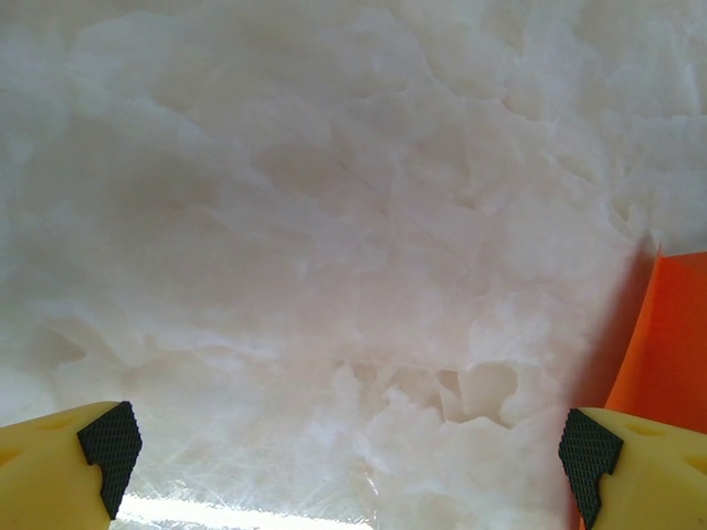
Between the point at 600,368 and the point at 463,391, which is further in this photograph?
the point at 600,368

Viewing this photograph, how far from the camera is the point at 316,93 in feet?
0.48

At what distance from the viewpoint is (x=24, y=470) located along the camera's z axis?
6.4 centimetres

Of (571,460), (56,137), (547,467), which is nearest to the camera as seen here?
(571,460)

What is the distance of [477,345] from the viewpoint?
17.6cm

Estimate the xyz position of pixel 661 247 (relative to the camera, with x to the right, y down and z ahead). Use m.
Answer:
(0.155, -0.010, 0.211)

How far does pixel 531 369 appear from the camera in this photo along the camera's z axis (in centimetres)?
18.7

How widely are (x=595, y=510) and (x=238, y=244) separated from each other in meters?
0.11

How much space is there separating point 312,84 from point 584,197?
0.426 ft

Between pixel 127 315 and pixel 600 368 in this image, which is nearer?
pixel 127 315

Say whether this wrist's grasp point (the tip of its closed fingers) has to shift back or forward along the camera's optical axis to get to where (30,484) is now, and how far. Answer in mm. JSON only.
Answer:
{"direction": "back", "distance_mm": 29}

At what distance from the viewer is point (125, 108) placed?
0.13 meters

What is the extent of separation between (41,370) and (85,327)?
0.054ft

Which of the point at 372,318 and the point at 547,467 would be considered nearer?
the point at 372,318

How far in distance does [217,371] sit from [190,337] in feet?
0.05

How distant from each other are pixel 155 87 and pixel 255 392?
0.10 meters

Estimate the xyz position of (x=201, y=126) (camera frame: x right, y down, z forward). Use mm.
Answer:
(-45, -44, 134)

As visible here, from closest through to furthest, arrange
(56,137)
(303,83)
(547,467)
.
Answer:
(56,137) < (303,83) < (547,467)

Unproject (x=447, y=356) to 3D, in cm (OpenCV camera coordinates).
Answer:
(4.0, 3.4, 17.1)

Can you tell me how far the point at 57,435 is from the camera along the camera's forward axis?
7.5 centimetres

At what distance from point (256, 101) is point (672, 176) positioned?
0.664 ft

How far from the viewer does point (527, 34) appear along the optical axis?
0.17m

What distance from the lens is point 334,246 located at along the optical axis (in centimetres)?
15.1

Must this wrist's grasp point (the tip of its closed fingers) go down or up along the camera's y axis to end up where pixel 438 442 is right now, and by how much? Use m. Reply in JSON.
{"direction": "down", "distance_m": 0.034}

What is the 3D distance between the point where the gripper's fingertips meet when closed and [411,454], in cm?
8.6

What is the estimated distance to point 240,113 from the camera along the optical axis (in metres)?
0.14

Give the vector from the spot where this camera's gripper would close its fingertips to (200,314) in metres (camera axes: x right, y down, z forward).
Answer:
(-0.047, -0.020, 0.043)
